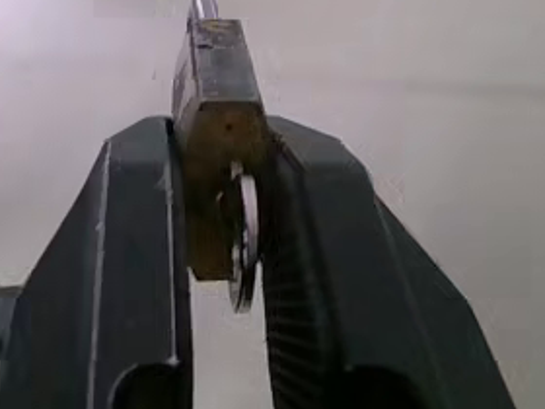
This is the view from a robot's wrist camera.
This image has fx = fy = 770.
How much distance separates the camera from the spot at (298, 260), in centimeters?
7.2
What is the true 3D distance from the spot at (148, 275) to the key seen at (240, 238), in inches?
0.8
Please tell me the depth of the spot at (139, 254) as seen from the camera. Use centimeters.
6.8
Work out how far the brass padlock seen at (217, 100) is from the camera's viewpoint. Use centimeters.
8.4
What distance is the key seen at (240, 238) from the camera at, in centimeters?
8.4
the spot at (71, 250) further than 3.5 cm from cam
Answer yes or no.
Yes.
